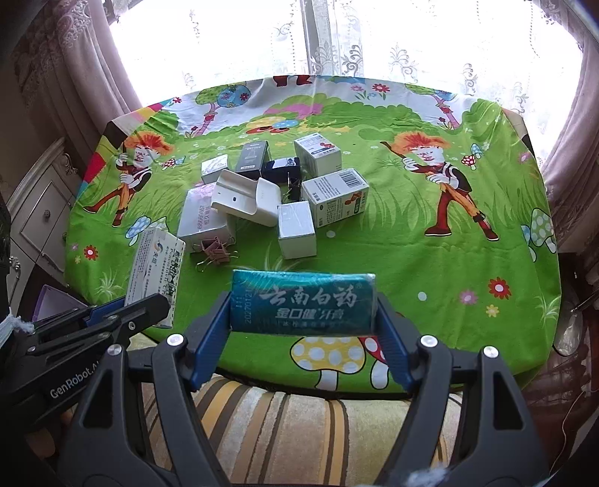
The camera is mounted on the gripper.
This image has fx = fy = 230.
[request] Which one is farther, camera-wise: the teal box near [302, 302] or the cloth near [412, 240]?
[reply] cloth
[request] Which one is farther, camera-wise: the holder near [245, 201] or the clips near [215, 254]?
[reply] holder
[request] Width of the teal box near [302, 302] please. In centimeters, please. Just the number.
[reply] 2.9
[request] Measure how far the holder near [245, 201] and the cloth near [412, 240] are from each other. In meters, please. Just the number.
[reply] 0.203
